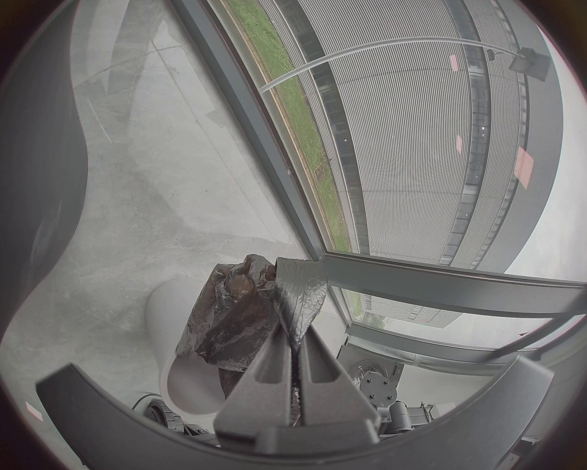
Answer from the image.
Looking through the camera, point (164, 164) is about 28.3 centimeters away.
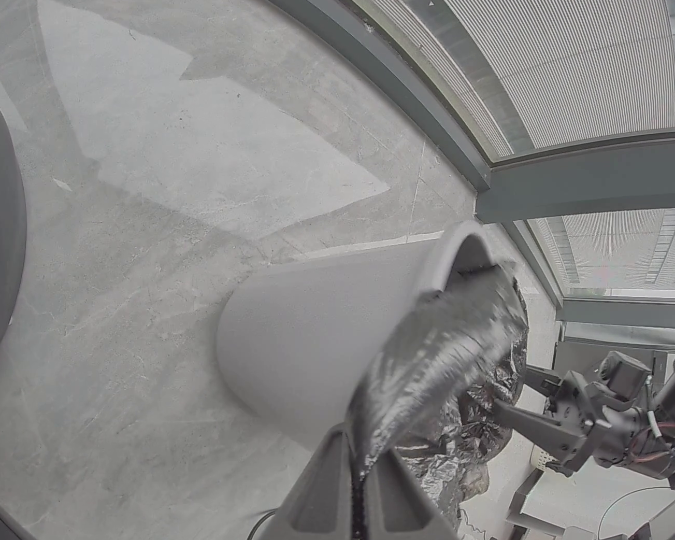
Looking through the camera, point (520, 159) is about 62.3 centimeters away.
